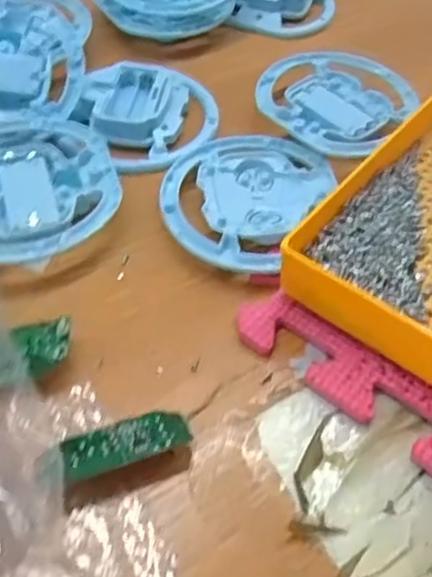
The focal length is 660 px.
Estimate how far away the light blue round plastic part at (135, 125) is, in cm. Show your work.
Edges: (70, 116), (219, 115)
True size ≈ 9.4 cm
Apparent size = √((219 - 70)² + (116 - 115)²) = 149 px
Distance from the camera = focal length × true size / apparent size = 660 × 9.4 / 149 = 41.6 cm
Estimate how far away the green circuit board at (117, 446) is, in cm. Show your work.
Edges: (60, 466), (187, 423)
True size ≈ 5.5 cm
Apparent size = √((187 - 60)² + (466 - 423)²) = 134 px
Distance from the camera = focal length × true size / apparent size = 660 × 5.5 / 134 = 27.1 cm
